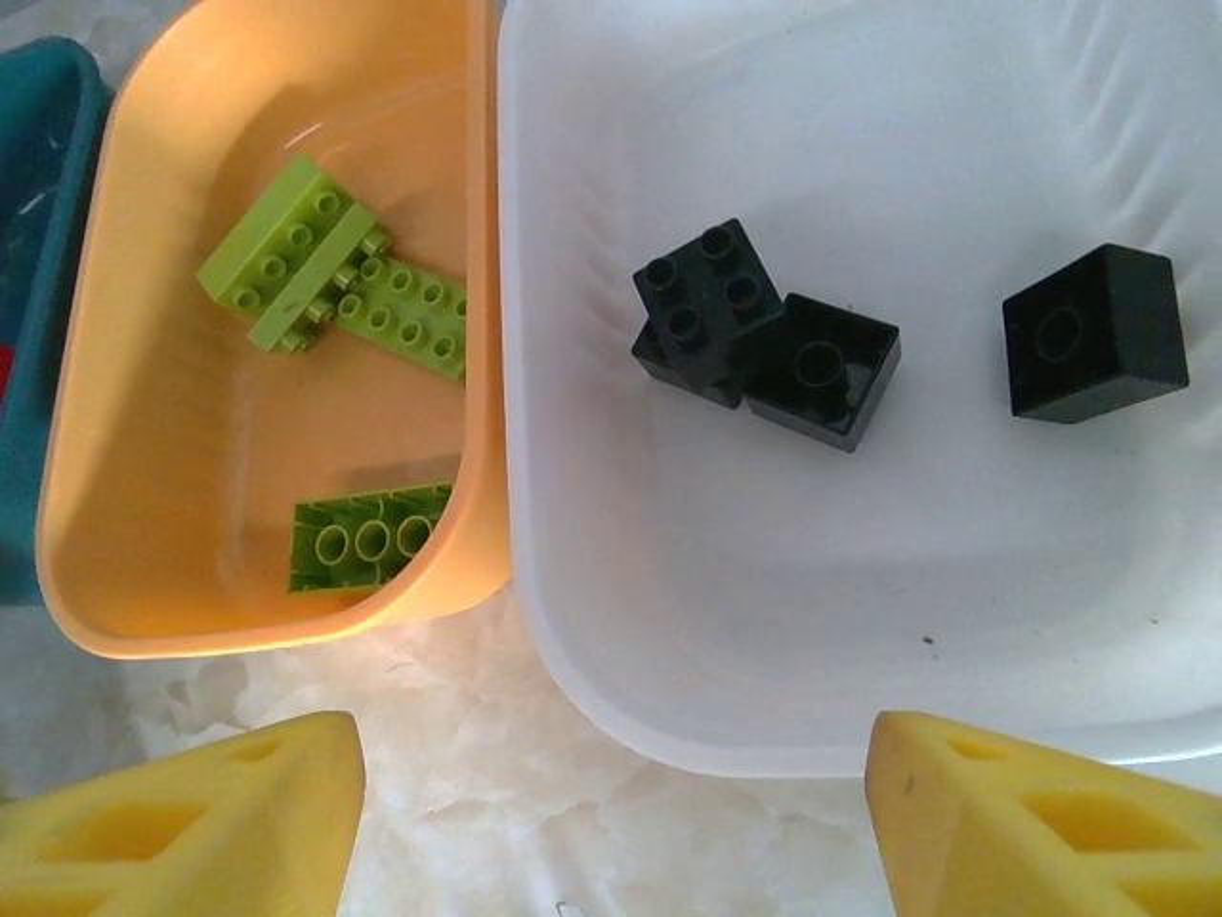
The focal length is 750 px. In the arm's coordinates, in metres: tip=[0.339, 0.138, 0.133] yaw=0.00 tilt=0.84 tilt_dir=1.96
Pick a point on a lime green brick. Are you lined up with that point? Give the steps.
Lime green brick: at (401, 306)
Where the gripper would land if lowered vertically: (730, 734)
Offset right in the image ≈ -0.126 m
Offset up in the image ≈ 0.144 m
Image right, in the arm's axes = (cos(yaw), sin(yaw)) = (cos(0.00), sin(0.00)) = (1.000, 0.000)
Image up, in the arm's axes = (-sin(yaw), cos(yaw)) = (0.000, 1.000)
Move = offset right * image right + offset up * image up = -0.126 * (1.000, 0.000) + 0.144 * (0.000, 1.000) = (-0.126, 0.144) m
Target = tip + move = (0.339, 0.138) + (-0.126, 0.144) = (0.213, 0.282) m
Length of the move = sqrt((-0.126)^2 + 0.144^2) = 0.191 m
Lined up (within 0.02 m)? 0.191 >= 0.02, so no
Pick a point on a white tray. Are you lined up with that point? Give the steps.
White tray: at (739, 587)
Where the gripper would land if lowered vertically: (730, 734)
Offset right in the image ≈ -0.010 m
Offset up in the image ≈ 0.037 m
Image right, in the arm's axes = (cos(yaw), sin(yaw)) = (cos(0.00), sin(0.00)) = (1.000, 0.000)
Image up, in the arm's axes = (-sin(yaw), cos(yaw)) = (0.000, 1.000)
Move = offset right * image right + offset up * image up = -0.010 * (1.000, 0.000) + 0.037 * (0.000, 1.000) = (-0.010, 0.037) m
Target = tip + move = (0.339, 0.138) + (-0.010, 0.037) = (0.329, 0.175) m
Length of the move = sqrt((-0.010)^2 + 0.037^2) = 0.038 m
Lined up (within 0.02 m)? 0.038 >= 0.02, so no
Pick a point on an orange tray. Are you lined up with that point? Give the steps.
Orange tray: at (193, 438)
Where the gripper would land if lowered vertically: (730, 734)
Offset right in the image ≈ -0.212 m
Offset up in the image ≈ 0.102 m
Image right, in the arm's axes = (cos(yaw), sin(yaw)) = (cos(0.00), sin(0.00)) = (1.000, 0.000)
Image up, in the arm's axes = (-sin(yaw), cos(yaw)) = (0.000, 1.000)
Move = offset right * image right + offset up * image up = -0.212 * (1.000, 0.000) + 0.102 * (0.000, 1.000) = (-0.212, 0.102) m
Target = tip + move = (0.339, 0.138) + (-0.212, 0.102) = (0.127, 0.240) m
Length of the move = sqrt((-0.212)^2 + 0.102^2) = 0.235 m
Lined up (within 0.02 m)? 0.235 >= 0.02, so no
